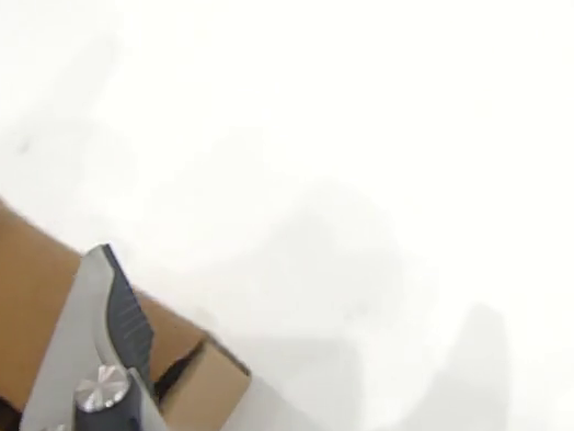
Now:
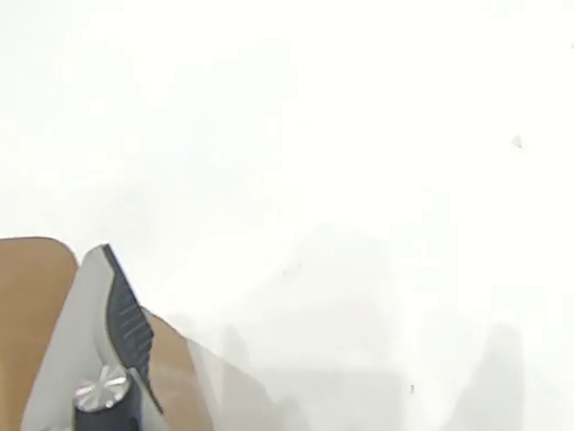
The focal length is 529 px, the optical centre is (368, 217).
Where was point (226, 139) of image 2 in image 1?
[285, 151]
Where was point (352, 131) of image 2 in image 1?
[424, 163]
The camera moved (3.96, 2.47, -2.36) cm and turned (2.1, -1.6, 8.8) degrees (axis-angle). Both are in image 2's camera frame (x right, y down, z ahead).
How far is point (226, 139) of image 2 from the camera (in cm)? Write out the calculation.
Same point in image 1: (285, 151)
Lens distortion: small
Without the rotation = (285, 151) rotated by (-2.1, 1.6, -8.8) degrees = (293, 183)
Parallax in x = 293 - 226 = 67 px
Pixels from centre = 293 - 368 = -75 px
Depth = (focal length × move right - pixels from centre × move ahead) / parallax = (529 × 3.96 - (-75) × (-2.36)) / 67 = (2094.84 - 177) / 67 = 1917.84 / 67 = 28.6 cm
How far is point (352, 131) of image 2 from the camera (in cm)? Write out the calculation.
Same point in image 1: (424, 163)
Lens distortion: small
Without the rotation = (424, 163) rotated by (-2.1, 1.6, -8.8) degrees = (431, 173)
Parallax in x = 431 - 352 = 79 px
Pixels from centre = 431 - 368 = 63 px
Depth = (focal length × move right - pixels from centre × move ahead) / parallax = (529 × 3.96 - 63 × (-2.36)) / 79 = (2094.84 - (-148.68)) / 79 = 2243.52 / 79 = 28.4 cm
